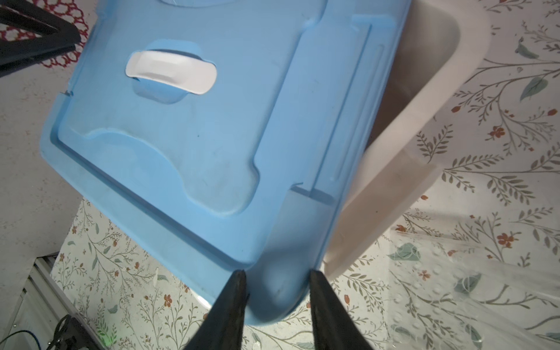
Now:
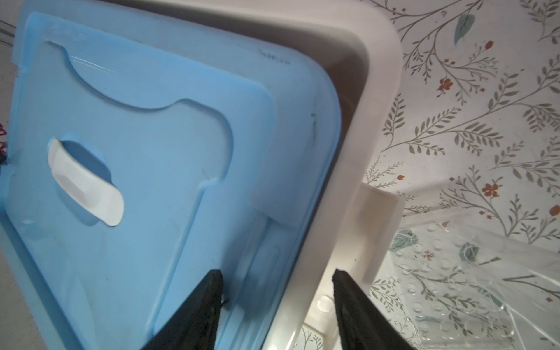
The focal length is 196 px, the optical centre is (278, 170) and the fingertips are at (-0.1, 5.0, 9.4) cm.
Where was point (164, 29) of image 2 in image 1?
out of view
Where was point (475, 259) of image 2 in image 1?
[468, 295]
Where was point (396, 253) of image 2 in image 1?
[395, 261]
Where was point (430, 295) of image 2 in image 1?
[413, 311]
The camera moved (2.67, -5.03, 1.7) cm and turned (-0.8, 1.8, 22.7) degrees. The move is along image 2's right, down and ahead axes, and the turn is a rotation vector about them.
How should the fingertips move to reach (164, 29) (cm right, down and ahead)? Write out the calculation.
In image 1: out of view, so can't triangulate
Estimated depth ≈ 10.0 cm
Right of the camera ≈ -5.8 cm
Down from the camera ≈ -6.7 cm
From the fingertips = (right, down, depth) − fingertips = (-5.8, -6.7, 10.0) − (-0.1, 5.0, 9.4) = (-5.7, -11.7, 0.6) cm
Between the fingers? no
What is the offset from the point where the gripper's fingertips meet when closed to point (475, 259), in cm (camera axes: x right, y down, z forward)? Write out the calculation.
In image 1: (468, 295)
Lens distortion: small
With the camera's turn undone = (468, 295) rotated by (0.8, -1.8, -22.7) degrees = (487, 209)
Shift in y = 209 − 259 = -50 px
Pixels from centre = 209 − 170 = 39 px
Depth = (focal length × move down − pixels from centre × move ahead) / shift = (196 × (-5.03) − 39 × 1.7) / (-50) = (-985.88 − 66.3) / (-50) = -1052.18 / (-50) = 21.0 cm
Right of the camera ≈ 21.2 cm
Down from the camera ≈ 9.0 cm
From the fingertips = (right, down, depth) − fingertips = (21.2, 9.0, 21.0) − (-0.1, 5.0, 9.4) = (21.3, 4.0, 11.6) cm
Between the fingers? no
